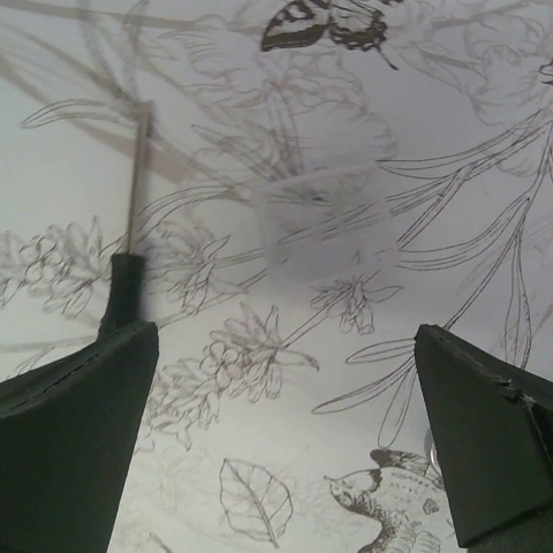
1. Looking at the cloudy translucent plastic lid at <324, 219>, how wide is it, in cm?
6.2
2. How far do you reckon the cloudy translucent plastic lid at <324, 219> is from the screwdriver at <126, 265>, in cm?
9.5
